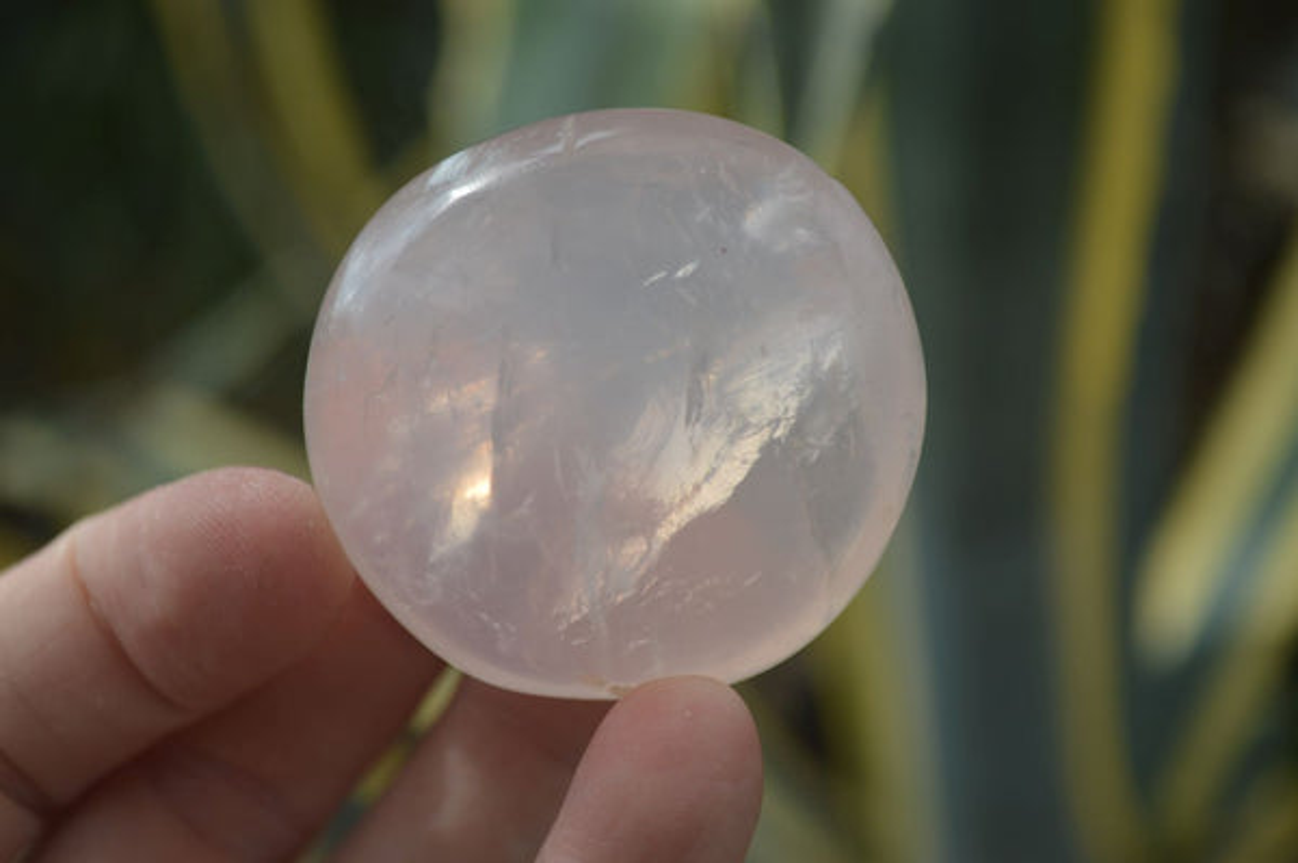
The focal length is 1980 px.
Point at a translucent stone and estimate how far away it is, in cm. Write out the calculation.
Pixel: (617, 401)
Opposite edges: (314, 474), (916, 332)
Size in pixels = √((916 − 314)² + (474 − 332)²) = 619 px
True size ≈ 5.4 cm
Distance = focal length × true size ÷ size in pixels = 1980 × 5.4 ÷ 619 = 17.3 cm
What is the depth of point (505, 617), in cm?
17.3
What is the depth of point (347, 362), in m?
0.176
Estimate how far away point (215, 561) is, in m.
0.187
